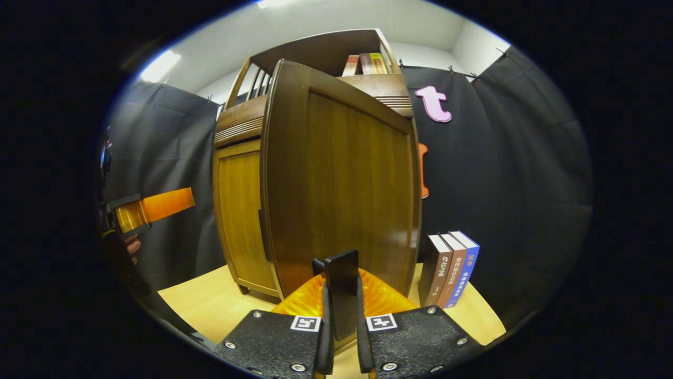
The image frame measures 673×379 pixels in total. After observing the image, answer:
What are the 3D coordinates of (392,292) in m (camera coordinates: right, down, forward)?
(0.037, 0.075, 0.090)

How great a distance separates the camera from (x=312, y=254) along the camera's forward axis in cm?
14.5

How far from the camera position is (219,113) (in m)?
1.04

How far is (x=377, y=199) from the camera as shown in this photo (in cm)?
22.2

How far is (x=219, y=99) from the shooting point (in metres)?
1.06

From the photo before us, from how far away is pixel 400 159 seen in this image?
269 millimetres

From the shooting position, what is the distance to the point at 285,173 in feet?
0.43

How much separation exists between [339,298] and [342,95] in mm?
231

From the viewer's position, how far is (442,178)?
2.402 feet

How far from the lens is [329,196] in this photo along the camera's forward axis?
16.1cm

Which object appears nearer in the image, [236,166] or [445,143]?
[236,166]

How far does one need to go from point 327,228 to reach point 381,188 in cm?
11.0

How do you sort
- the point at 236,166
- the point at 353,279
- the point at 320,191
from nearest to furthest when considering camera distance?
the point at 353,279 < the point at 320,191 < the point at 236,166

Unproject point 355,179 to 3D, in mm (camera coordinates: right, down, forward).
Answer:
(21, -19, 188)

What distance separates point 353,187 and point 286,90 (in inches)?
5.31

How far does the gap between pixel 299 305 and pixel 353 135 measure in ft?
0.63

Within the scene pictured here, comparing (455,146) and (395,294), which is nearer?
(395,294)

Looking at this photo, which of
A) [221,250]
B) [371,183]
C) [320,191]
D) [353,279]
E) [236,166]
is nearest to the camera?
[353,279]

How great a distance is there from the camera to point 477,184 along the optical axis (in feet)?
2.23

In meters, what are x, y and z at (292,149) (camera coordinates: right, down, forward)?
(-0.038, -0.042, 0.133)

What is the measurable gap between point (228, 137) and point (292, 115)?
0.41m

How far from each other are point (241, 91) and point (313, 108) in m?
1.47

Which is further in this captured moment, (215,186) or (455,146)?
(455,146)
